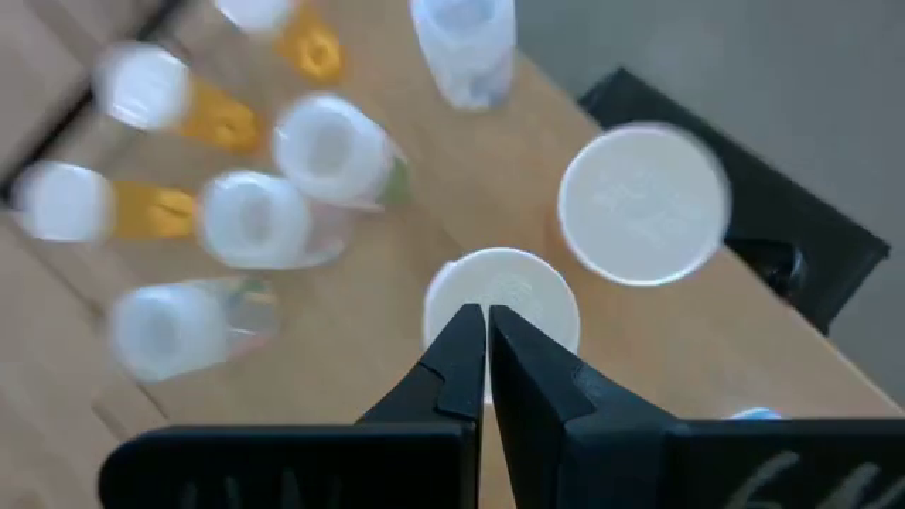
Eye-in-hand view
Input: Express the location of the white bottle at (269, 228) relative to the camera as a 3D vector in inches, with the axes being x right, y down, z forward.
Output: -2.4, -0.4, 6.1
